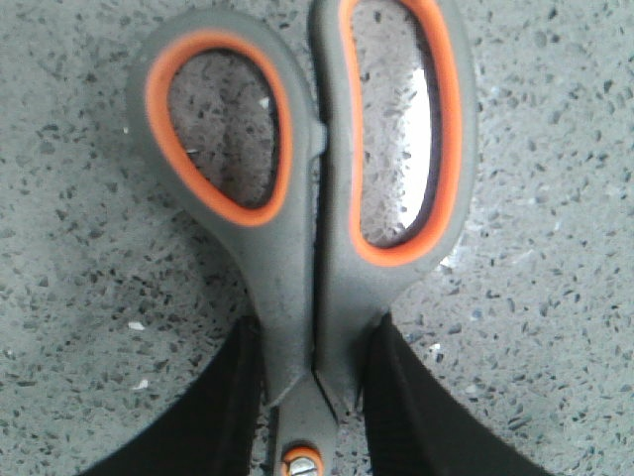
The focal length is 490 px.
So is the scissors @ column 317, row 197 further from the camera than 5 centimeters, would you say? Yes
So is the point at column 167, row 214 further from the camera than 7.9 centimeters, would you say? Yes
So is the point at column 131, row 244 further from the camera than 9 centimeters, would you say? Yes
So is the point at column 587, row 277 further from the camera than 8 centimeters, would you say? Yes
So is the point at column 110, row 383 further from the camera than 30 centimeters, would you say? No
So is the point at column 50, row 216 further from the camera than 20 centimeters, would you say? No
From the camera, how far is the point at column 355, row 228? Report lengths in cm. 11.4
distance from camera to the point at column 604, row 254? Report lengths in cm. 12.6
